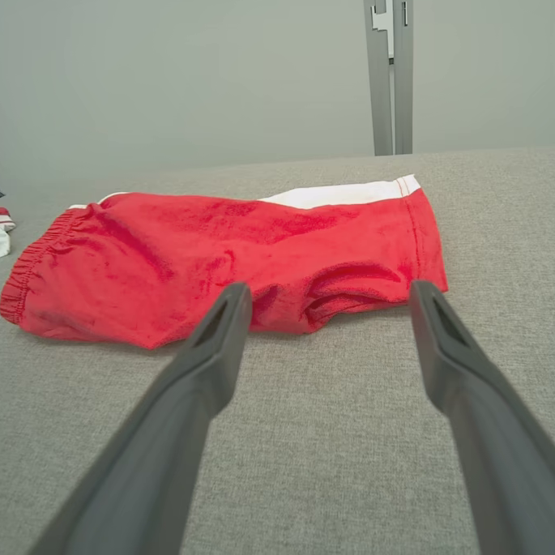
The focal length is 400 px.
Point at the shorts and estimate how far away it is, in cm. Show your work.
Pixel: (217, 247)
Edges: (8, 278), (442, 251)
Apparent span = √((442 − 8)² + (278 − 251)²) = 435 px
True span ≈ 31.1 cm
Depth = focal length × true span / apparent span = 400 × 31.1 / 435 = 28.6 cm
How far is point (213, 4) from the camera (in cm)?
69.3
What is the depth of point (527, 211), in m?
0.33
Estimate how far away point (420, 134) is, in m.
0.77
